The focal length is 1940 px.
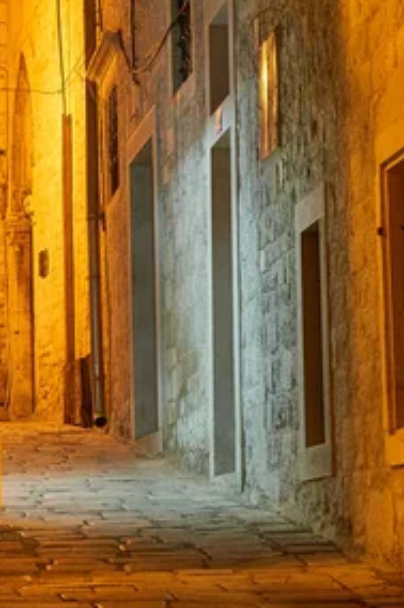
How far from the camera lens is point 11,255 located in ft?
75.8

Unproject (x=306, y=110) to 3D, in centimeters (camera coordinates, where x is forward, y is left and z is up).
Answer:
(1136, -61, 113)

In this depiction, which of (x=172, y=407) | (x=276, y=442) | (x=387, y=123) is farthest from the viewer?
(x=172, y=407)

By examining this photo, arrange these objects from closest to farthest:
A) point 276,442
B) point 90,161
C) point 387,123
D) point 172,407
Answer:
point 387,123 → point 276,442 → point 172,407 → point 90,161

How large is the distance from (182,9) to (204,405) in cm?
340

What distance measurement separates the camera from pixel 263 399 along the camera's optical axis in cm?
1244

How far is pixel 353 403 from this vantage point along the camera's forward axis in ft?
33.7

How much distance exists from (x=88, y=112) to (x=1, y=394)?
423cm

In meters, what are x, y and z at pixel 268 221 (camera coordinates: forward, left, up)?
(12.41, -0.42, 0.53)

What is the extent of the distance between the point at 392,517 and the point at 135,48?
9245 mm

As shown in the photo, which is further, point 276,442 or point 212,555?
point 276,442

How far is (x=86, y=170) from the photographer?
19.9m

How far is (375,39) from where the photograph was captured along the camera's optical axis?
387 inches

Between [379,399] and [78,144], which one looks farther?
[78,144]

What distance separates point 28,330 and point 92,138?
3.52m

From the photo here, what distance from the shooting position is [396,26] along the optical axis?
30.9 feet

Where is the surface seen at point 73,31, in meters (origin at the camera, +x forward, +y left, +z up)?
(20.93, 1.39, 2.95)

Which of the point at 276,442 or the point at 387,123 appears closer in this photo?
the point at 387,123

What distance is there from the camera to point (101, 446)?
16913mm

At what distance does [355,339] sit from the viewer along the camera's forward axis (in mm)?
10211

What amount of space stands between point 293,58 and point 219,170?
2.67m

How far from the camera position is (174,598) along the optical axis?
8315 millimetres

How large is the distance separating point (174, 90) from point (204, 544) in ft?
21.5
